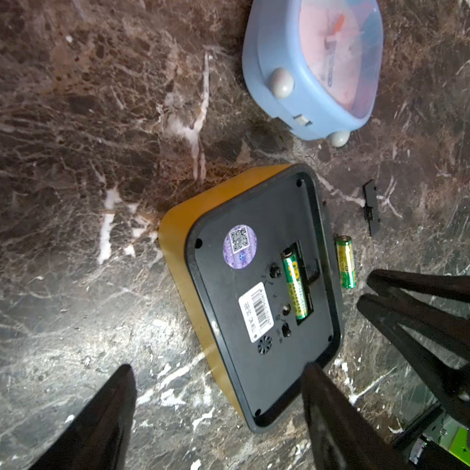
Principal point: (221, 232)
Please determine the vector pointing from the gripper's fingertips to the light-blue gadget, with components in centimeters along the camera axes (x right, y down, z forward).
[3.9, -11.9, 4.6]
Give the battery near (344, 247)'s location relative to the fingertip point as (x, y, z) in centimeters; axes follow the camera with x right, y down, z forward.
[11.8, -3.4, 14.7]
